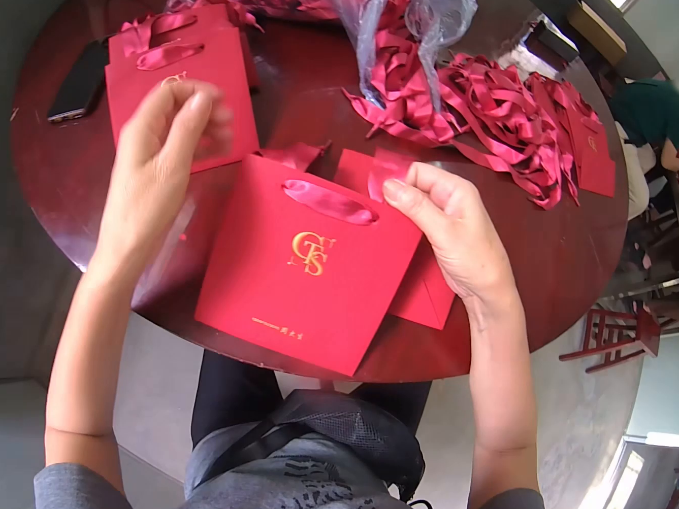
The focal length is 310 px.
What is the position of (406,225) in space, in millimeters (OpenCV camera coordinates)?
(49, -21, 222)

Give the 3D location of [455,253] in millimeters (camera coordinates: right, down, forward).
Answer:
(75, -1, 193)

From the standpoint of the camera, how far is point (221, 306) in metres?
0.23

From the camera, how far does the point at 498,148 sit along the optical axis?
0.36 meters

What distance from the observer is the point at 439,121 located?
0.32 m

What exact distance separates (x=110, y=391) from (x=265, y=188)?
0.716 ft

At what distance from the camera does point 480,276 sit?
19.2 cm

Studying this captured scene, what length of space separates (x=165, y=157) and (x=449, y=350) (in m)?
0.29

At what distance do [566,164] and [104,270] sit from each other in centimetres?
57.1

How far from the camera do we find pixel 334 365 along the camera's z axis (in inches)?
9.68

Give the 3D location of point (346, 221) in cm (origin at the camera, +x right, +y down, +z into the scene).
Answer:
(0.5, -2.2, 21.6)

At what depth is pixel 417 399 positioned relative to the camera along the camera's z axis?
0.57 m

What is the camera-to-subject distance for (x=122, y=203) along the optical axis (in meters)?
0.14

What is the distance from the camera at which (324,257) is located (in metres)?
0.23

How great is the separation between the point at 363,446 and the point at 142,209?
383mm

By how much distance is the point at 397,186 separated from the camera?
212 millimetres

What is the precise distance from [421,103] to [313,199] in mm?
196

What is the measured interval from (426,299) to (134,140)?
10.13 inches
